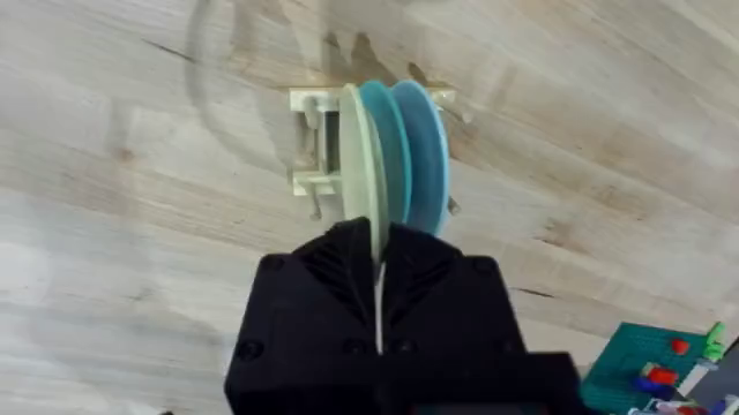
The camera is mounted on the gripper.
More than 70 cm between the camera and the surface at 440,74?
no
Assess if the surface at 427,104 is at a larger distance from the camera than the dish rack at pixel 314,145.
no
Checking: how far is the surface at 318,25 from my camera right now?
29.9 cm
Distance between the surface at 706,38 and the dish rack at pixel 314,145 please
34.9 cm
